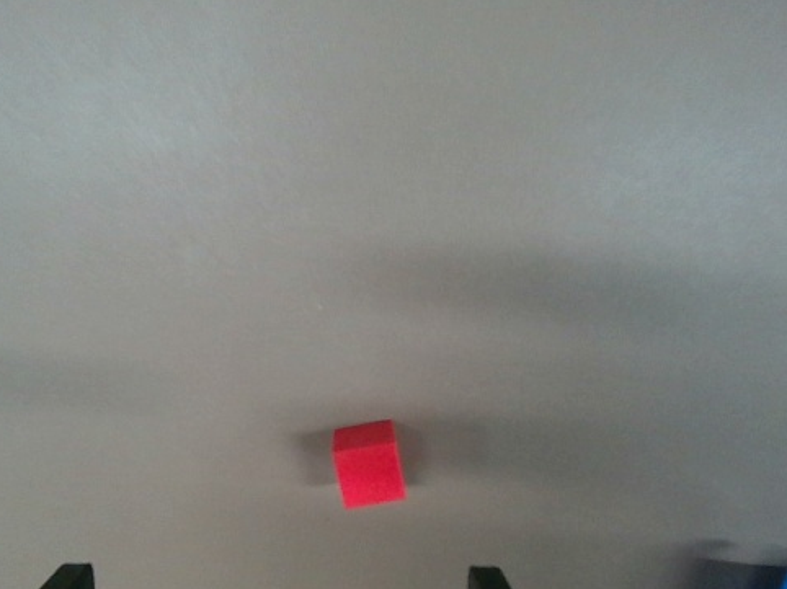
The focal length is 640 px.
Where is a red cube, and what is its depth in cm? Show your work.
Location: (366, 449)
Endpoints: (360, 424), (375, 503)
Size in the image = √((375 - 360)² + (503 - 424)²) = 80 px
True size ≈ 4.4 cm
Distance = focal length · true size / size in the image = 640 · 4.4 / 80 = 35.2 cm
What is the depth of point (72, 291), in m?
0.351
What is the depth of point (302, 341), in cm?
35.2
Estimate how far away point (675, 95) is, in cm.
31.2
